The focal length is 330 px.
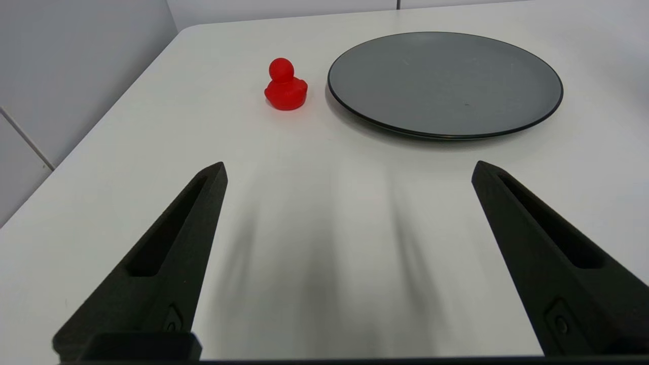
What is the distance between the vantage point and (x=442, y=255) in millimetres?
206

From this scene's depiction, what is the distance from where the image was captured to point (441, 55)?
0.39 m

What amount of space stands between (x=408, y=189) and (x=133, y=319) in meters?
0.21

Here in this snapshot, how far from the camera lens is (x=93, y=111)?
1.203ft

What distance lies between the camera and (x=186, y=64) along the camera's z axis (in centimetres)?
45.6

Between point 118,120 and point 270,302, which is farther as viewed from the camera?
point 118,120

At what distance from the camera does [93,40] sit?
1.228 feet

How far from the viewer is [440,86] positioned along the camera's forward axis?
0.34m

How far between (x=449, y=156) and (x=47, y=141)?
36.6 centimetres

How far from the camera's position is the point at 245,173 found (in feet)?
0.91

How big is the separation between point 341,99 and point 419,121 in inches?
3.11

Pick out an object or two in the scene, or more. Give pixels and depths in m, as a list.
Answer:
- duck (285, 86): 0.334 m
- bench (152, 151): 0.308 m
- plate (445, 83): 0.348 m

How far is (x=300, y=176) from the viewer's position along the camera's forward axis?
268 millimetres

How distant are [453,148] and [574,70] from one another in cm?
21.6

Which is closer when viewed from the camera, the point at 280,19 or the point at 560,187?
the point at 560,187

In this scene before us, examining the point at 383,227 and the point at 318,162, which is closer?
the point at 383,227

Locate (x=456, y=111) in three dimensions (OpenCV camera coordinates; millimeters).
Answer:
(121, -72, 310)

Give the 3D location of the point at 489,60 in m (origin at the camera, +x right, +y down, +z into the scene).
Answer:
(0.182, -0.144, 0.369)
